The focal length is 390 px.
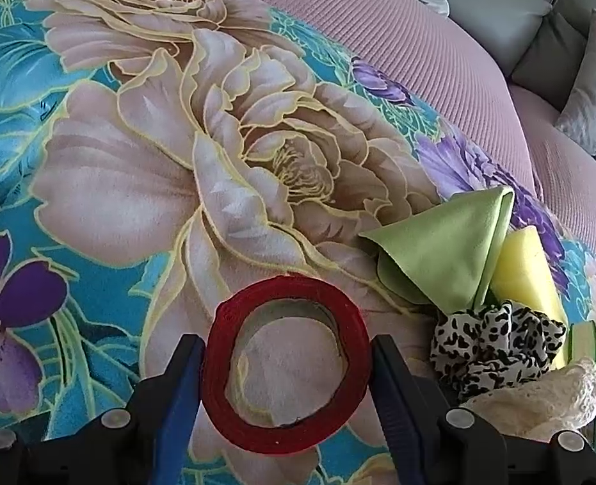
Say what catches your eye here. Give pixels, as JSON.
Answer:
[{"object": "red fabric ring", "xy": [285, 411]}]

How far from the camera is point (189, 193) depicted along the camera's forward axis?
7.41 inches

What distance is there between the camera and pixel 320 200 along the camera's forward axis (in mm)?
223

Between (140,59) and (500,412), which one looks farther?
(140,59)

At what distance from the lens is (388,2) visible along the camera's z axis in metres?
0.522

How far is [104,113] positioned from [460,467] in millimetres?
215

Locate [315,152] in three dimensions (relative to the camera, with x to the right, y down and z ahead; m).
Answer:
(0.011, -0.057, 0.247)

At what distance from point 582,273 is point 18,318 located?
47.1cm

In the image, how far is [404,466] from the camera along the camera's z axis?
0.249ft

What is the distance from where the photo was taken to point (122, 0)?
0.808 feet

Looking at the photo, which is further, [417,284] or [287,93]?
[287,93]

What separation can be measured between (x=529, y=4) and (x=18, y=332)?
108.2 centimetres

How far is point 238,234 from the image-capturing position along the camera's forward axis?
0.190 m

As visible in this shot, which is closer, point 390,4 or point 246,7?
point 246,7

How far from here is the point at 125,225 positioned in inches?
6.49

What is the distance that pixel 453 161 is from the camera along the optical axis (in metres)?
0.326

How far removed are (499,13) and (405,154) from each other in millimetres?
734

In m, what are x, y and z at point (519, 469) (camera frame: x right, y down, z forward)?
(0.047, 0.047, 0.063)
